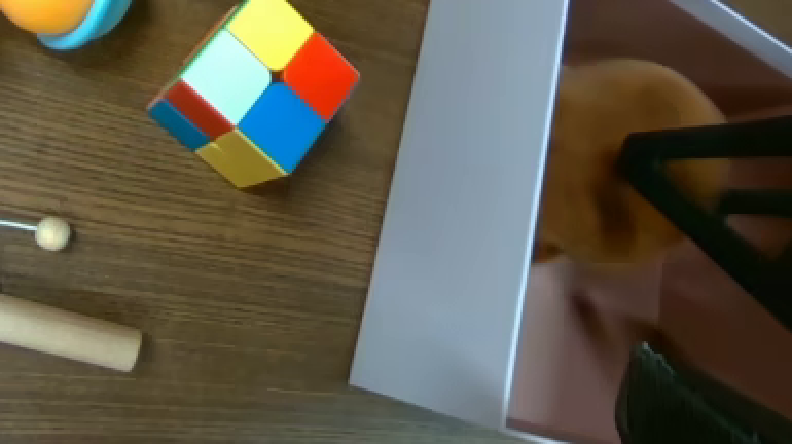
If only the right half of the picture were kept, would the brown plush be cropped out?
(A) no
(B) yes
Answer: (A) no
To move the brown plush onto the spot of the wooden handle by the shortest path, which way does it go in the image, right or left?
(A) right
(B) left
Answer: (B) left
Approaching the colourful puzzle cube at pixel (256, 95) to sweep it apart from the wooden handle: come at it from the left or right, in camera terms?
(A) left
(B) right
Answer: (A) left
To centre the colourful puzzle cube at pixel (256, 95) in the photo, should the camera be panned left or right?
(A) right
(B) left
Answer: (B) left
